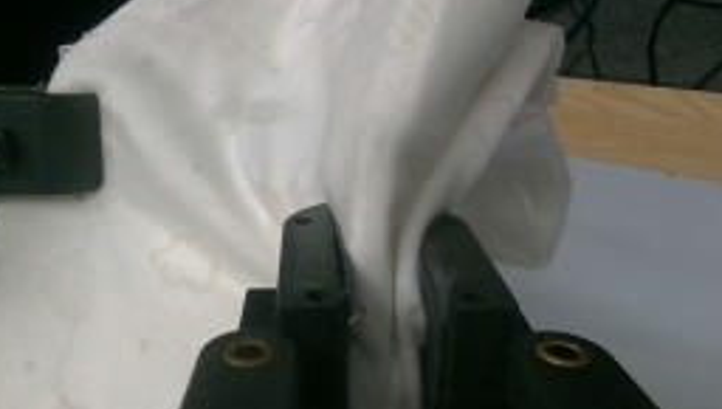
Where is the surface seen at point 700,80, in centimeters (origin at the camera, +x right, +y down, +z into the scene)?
(67.6, -24.7, 129.1)

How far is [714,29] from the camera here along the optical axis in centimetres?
137.5

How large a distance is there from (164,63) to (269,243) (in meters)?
0.06

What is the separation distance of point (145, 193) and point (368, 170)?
5.1 cm

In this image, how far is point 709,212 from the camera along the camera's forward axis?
345mm

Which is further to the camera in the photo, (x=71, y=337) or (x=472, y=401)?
(x=71, y=337)

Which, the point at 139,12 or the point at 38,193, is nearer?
the point at 38,193

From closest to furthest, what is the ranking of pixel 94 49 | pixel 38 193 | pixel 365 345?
pixel 365 345, pixel 38 193, pixel 94 49

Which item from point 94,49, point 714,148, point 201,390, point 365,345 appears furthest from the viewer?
point 714,148

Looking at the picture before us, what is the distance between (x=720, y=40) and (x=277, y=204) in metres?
1.50

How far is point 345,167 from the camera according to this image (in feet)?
0.30

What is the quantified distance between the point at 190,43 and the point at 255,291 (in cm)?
7.9

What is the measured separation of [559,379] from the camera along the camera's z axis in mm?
68

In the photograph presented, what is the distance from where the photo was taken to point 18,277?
0.372 feet

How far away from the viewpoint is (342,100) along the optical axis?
9.8cm

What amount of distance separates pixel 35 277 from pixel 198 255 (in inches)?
1.33

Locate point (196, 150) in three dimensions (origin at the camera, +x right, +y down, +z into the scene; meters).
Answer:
(-0.033, -0.011, 0.119)

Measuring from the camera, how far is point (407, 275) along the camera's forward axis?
0.09 m

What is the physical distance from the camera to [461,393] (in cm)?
7.8

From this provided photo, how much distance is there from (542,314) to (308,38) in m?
0.25

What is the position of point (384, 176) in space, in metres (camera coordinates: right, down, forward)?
(0.003, -0.004, 0.091)

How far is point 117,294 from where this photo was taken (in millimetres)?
108

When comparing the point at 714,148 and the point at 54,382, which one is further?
the point at 714,148
